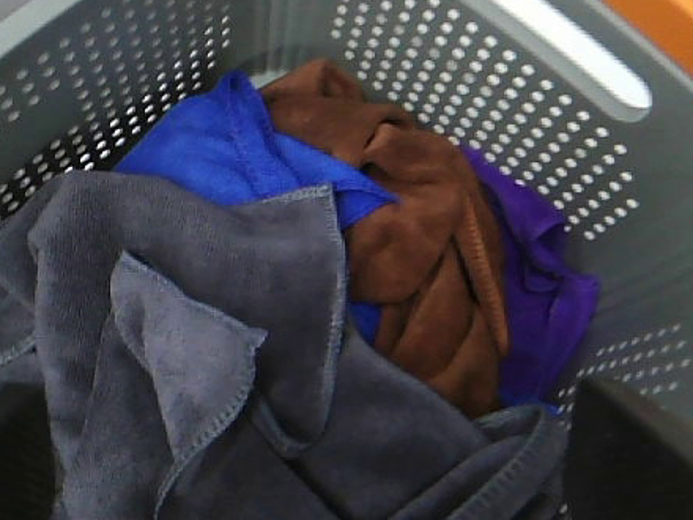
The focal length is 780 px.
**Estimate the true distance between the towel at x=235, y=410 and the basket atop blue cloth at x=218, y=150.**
about 140 millimetres

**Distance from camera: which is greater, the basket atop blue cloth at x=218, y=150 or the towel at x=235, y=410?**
the basket atop blue cloth

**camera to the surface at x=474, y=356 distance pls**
about 333 millimetres

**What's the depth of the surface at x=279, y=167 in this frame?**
about 354 millimetres

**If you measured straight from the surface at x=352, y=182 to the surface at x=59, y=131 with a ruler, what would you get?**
about 129 millimetres

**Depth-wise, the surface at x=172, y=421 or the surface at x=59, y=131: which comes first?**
the surface at x=172, y=421

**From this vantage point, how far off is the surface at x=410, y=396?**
about 314 millimetres

